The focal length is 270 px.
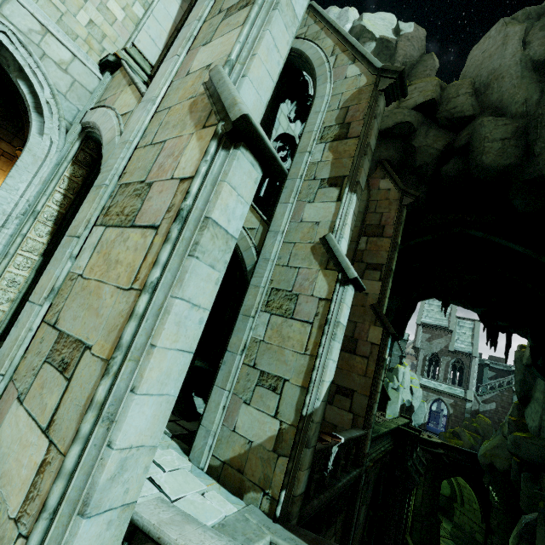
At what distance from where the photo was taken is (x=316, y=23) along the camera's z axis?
36.4 ft

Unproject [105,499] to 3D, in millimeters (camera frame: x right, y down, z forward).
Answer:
(-1304, 1768, 2123)

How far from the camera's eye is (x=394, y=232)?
12086 millimetres

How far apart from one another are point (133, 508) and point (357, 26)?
23.5m

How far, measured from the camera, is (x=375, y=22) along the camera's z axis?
17.2m

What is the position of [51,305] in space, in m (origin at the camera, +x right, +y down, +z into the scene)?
(-2.75, 0.41, 3.39)

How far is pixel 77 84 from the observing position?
637cm

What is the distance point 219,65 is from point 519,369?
33698 mm

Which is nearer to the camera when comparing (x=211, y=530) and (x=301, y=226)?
(x=211, y=530)

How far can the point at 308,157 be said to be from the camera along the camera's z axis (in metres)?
8.16

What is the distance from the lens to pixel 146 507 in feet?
8.20

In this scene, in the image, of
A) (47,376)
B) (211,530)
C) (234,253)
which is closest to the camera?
(211,530)

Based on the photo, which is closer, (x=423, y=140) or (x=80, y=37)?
(x=80, y=37)

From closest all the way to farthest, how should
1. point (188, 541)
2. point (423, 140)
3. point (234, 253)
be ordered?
point (188, 541) → point (234, 253) → point (423, 140)

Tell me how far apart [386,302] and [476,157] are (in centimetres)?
719

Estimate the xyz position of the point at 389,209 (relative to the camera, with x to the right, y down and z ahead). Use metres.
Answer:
(5.46, -2.92, 12.70)

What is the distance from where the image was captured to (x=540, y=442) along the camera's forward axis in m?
20.3

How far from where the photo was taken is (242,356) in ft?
21.8

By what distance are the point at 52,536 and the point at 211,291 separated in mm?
2140

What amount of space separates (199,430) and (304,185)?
6.96 meters

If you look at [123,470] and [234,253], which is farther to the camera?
[234,253]

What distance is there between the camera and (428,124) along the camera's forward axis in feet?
45.1

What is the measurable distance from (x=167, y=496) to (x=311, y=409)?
2.91 m
